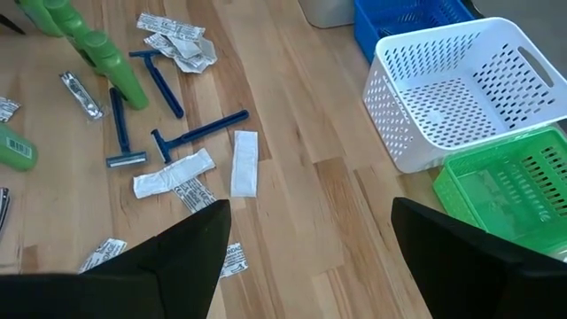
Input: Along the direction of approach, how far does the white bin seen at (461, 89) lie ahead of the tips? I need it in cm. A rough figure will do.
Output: 32 centimetres from the fingertips.
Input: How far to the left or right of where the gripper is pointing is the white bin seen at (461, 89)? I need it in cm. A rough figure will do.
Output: Should be 24 centimetres to the right.
